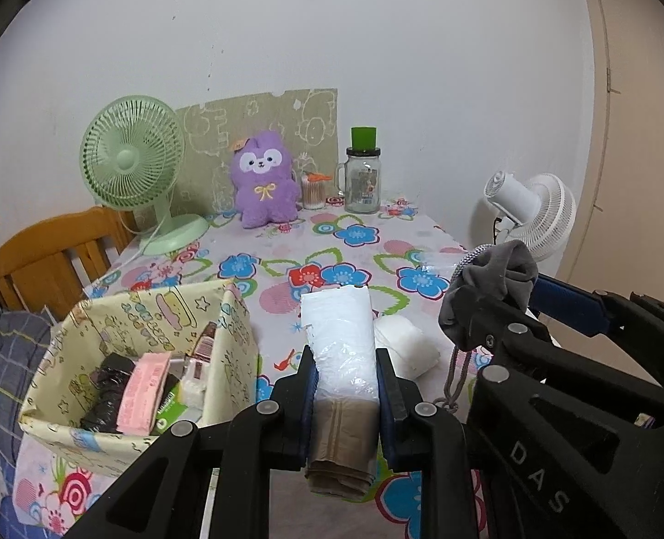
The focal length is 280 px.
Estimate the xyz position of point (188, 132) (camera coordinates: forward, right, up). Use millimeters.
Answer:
(554, -344, 328)

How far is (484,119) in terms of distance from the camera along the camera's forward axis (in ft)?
2.173

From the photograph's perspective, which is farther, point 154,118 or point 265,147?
point 265,147

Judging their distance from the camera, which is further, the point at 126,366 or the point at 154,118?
the point at 154,118

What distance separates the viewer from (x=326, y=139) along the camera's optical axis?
0.639 metres

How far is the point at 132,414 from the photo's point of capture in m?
0.171

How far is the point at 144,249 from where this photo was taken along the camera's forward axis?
0.507 metres

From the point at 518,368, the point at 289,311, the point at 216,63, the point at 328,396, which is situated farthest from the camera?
the point at 216,63

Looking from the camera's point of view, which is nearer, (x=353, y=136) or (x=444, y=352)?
(x=444, y=352)

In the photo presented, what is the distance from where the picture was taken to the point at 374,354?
4.23 inches

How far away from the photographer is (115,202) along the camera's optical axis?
398 mm

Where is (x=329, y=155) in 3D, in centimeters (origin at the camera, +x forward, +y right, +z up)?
(66.0, -0.8, 28.3)

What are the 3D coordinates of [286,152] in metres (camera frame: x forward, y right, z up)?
(0.582, -0.101, 0.257)

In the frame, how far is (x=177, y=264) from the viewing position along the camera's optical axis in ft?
1.519

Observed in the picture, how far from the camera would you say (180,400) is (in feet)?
0.586

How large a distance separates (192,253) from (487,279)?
50.5cm

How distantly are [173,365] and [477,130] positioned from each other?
887 millimetres

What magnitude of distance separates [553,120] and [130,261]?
1333mm

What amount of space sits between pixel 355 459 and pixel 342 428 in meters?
0.011

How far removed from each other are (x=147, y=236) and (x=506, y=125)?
3.425 feet

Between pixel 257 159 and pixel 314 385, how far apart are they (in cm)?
55.4

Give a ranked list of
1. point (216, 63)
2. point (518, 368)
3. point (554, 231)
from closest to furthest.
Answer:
point (518, 368), point (216, 63), point (554, 231)

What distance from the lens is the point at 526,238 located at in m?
0.637
